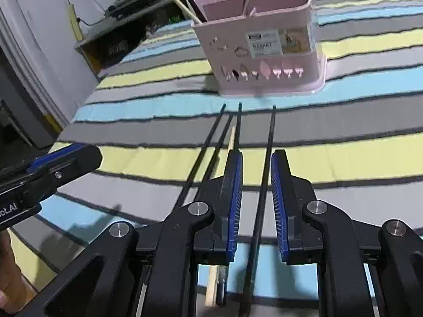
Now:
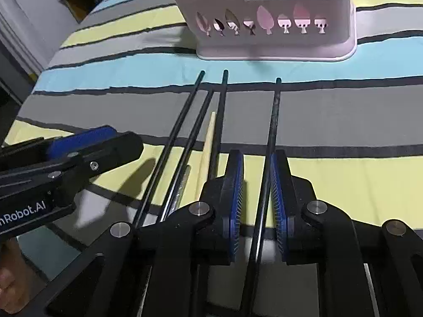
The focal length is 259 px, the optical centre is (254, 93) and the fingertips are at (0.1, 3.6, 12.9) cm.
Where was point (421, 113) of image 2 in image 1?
[363, 118]
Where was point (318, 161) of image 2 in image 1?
[297, 149]
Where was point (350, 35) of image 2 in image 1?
[320, 76]
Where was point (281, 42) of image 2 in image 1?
[275, 84]
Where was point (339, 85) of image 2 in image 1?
[311, 107]
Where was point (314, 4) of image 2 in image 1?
[294, 59]
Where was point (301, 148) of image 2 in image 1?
[287, 142]
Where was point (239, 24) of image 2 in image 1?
[249, 73]
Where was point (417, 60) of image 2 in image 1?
[364, 88]
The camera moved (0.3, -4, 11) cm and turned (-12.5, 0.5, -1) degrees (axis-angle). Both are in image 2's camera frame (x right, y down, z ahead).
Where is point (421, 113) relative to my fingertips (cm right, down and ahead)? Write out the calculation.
Match in image 1: (363, 118)
Lens distortion: too large to triangulate
Depth: about 14.1 cm
Right of the camera: about 10.7 cm
Down from the camera: about 1.3 cm
From the fingertips = (right, down, depth) - fingertips = (10.7, 1.3, 14.1) - (0.1, 3.6, 12.9) = (10.6, -2.3, 1.2) cm
Would the fingertips close on that exact spot? no
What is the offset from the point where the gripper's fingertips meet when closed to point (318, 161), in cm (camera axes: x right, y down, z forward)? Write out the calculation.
Match in image 1: (297, 149)
Lens distortion: small
Without the rotation = (297, 149) rotated by (12.5, -0.5, 1) degrees = (293, 92)
Parallax in y = 92 - 161 = -69 px
Pixels from centre = 92 - 93 = -1 px
Depth = (focal length * move down - pixels from centre * move ahead) / parallax = (259 * (-4) - (-1) * 11) / (-69) = (-1036 - (-11)) / (-69) = -1025 / (-69) = 14.9 cm
Right of the camera: about 3.8 cm
Down from the camera: about 4.1 cm
From the fingertips = (right, down, depth) - fingertips = (3.8, 4.1, 14.9) - (0.1, 3.6, 12.9) = (3.7, 0.5, 2.0) cm
Would the fingertips close on that exact spot? no
